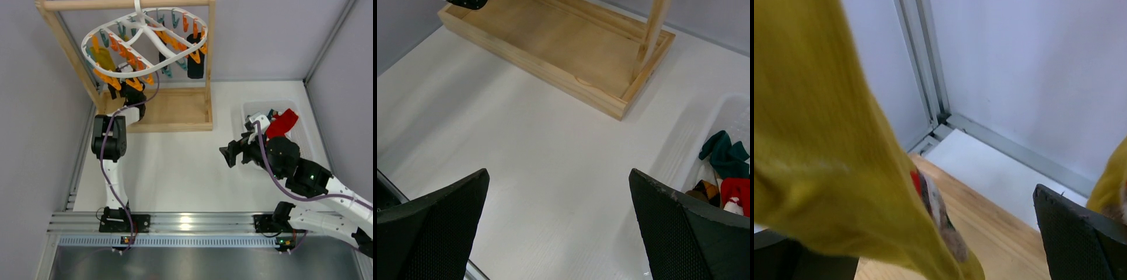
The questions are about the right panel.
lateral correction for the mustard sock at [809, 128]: left
